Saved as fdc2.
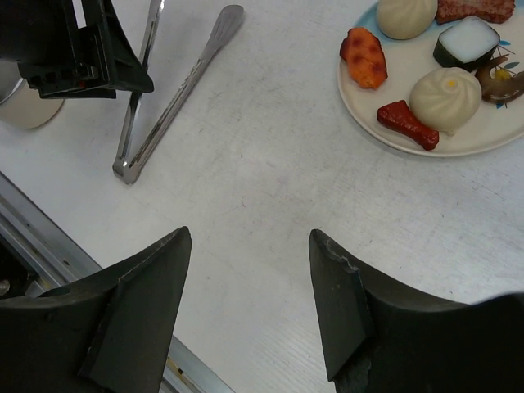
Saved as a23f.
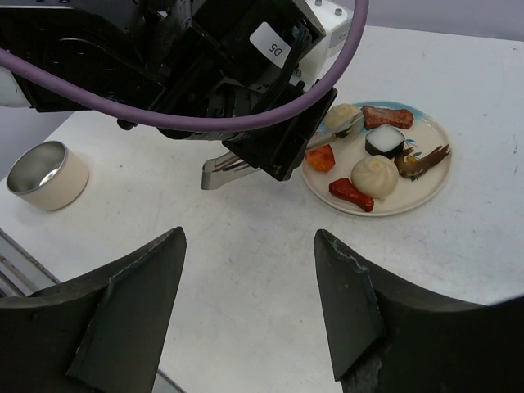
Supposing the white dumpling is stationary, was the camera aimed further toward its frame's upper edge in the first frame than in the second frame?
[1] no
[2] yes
1
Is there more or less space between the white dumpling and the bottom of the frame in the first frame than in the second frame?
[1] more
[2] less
1
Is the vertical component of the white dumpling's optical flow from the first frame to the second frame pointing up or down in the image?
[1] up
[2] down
2
